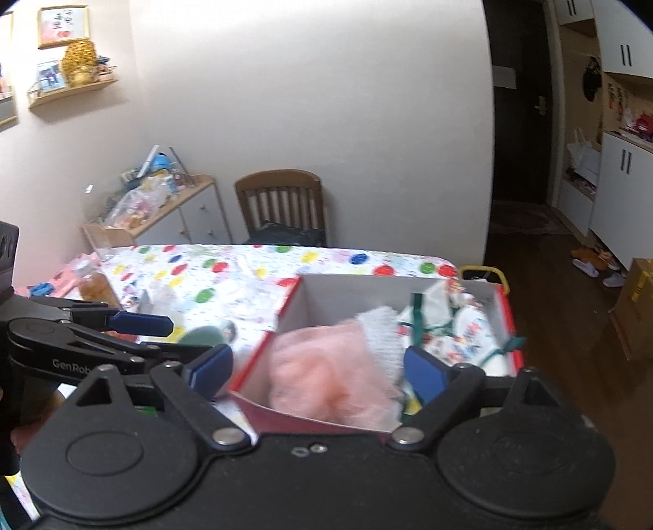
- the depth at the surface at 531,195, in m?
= 2.352
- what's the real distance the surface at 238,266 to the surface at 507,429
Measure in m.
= 0.677
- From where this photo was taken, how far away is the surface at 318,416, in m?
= 0.255
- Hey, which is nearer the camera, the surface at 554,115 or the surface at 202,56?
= surface at 202,56
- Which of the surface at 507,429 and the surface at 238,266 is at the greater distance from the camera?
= surface at 238,266
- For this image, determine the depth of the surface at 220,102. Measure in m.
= 1.155
